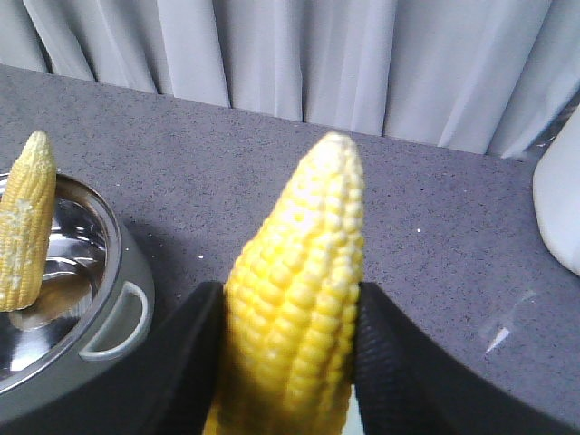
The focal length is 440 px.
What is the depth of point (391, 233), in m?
0.463
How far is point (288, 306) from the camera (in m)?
0.103
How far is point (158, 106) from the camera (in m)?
0.741
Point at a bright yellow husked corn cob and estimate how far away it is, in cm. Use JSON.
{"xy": [285, 380], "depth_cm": 10.4}
